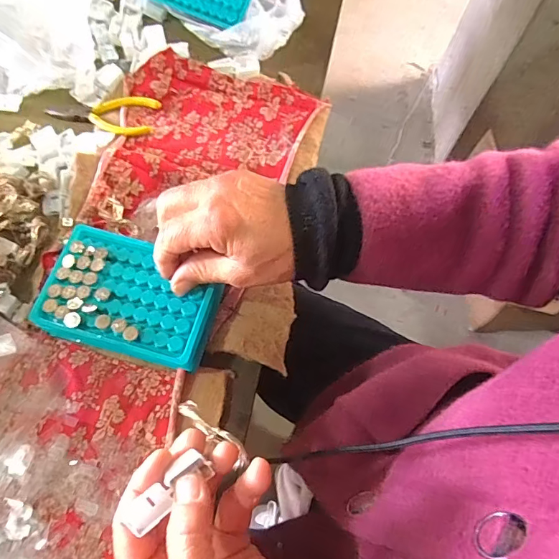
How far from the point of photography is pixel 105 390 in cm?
32.0

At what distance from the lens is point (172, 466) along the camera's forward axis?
223 mm

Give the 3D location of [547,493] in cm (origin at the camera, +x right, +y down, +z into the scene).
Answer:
(14.1, 11.5, 22.8)

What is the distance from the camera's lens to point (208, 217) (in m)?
0.277

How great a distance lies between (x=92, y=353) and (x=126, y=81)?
1.023 ft

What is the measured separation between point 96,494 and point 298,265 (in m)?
0.220

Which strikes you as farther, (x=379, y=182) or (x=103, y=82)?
(x=103, y=82)

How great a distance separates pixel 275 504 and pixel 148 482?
61.6 centimetres

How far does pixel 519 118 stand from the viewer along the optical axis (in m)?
1.269

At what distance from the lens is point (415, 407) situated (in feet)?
1.300

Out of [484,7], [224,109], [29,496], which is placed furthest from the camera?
[484,7]

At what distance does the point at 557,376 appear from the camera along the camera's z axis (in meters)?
0.261

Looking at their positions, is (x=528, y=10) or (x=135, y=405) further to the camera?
(x=528, y=10)

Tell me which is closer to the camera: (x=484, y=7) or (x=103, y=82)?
(x=103, y=82)

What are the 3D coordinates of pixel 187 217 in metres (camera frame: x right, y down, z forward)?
(-0.064, -0.039, 0.291)

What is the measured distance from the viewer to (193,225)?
0.929 feet

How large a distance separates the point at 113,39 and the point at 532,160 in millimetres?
469

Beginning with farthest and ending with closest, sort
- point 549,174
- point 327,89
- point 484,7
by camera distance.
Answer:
point 327,89, point 484,7, point 549,174

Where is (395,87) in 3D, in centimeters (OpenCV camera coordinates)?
(36.9, -62.1, 159.3)

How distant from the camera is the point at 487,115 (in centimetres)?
126.8

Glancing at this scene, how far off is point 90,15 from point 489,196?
1.629 ft

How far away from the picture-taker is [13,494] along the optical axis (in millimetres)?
270

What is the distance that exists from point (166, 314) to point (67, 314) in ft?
0.252
